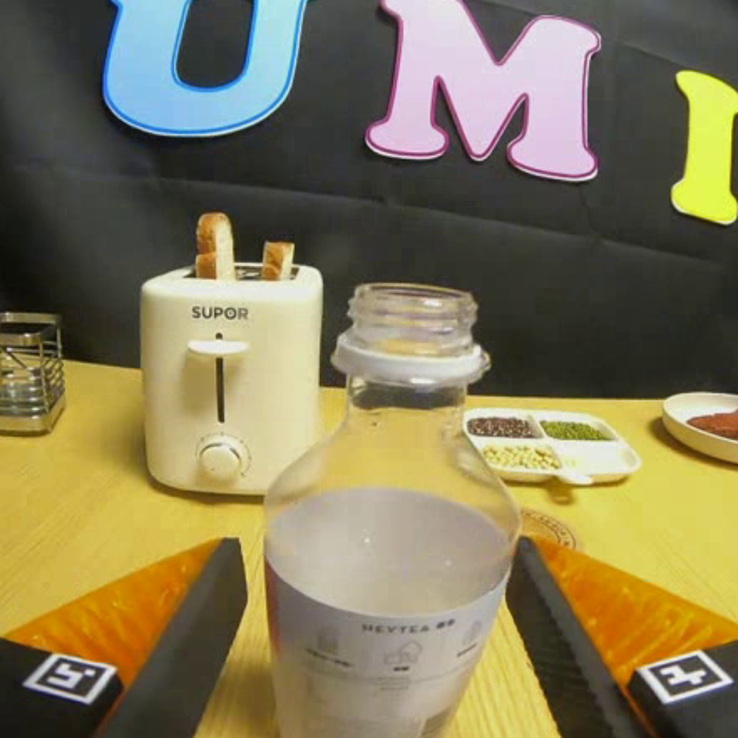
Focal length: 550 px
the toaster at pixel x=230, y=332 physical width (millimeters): 110
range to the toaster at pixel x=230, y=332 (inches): 12
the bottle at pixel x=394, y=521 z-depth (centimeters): 11
